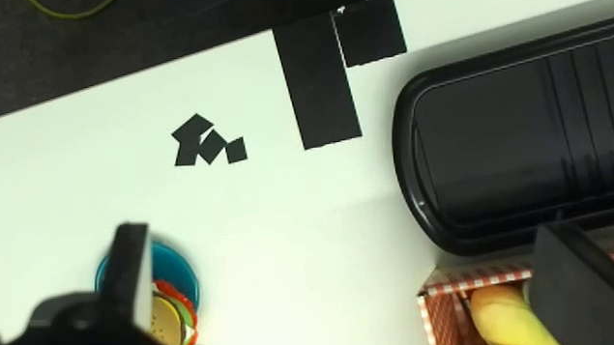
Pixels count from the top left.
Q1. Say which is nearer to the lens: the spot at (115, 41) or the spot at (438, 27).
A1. The spot at (438, 27).

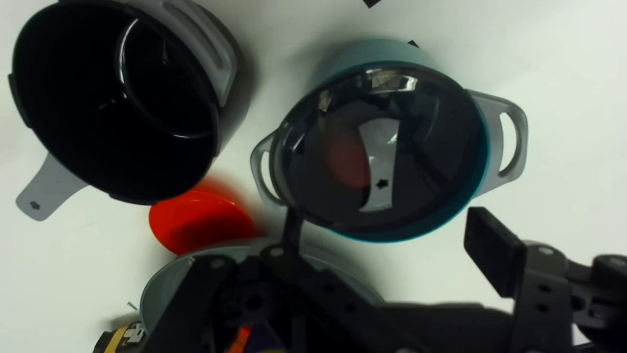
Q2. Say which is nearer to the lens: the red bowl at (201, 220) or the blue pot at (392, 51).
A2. The blue pot.

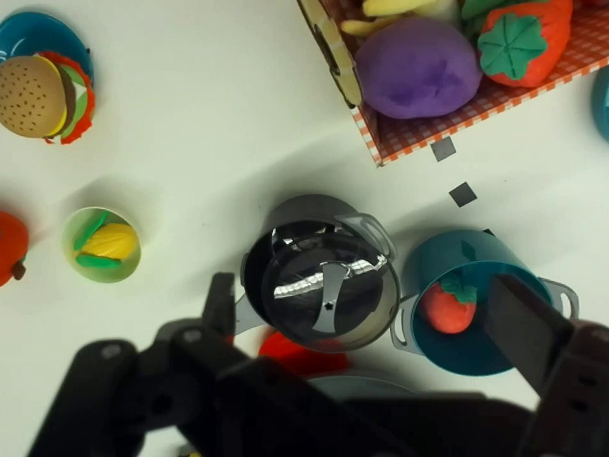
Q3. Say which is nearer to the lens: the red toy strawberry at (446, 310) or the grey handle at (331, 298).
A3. The grey handle.

